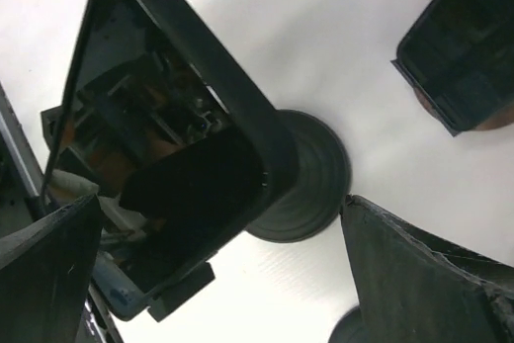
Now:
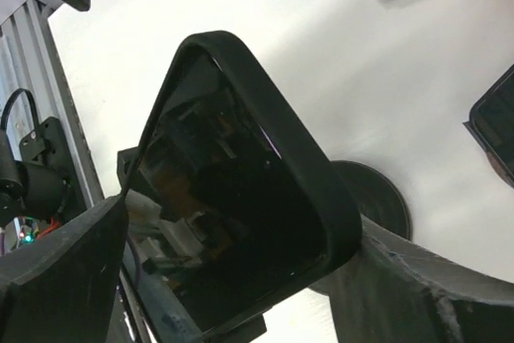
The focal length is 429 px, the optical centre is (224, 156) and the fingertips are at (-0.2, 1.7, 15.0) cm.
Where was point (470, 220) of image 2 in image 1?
[404, 157]
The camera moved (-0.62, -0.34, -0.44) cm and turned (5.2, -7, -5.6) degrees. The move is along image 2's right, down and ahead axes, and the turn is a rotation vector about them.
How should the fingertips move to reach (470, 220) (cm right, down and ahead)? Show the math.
In image 1: (404, 157)
Lens distortion: small
Without the rotation = (404, 157) rotated by (-5.2, 7, 5.6) degrees = (468, 219)
Shift in x = 468 − 470 = -2 px, too small to triangulate
Depth by eye ≈ 31.7 cm
Right of the camera ≈ 18.4 cm
Down from the camera ≈ 4.8 cm
From the fingertips = (right, down, depth) − fingertips = (18.4, 4.8, 31.7) − (-0.2, 1.7, 15.0) = (18.6, 3.1, 16.7) cm
Would closing now pinch that exact spot? no
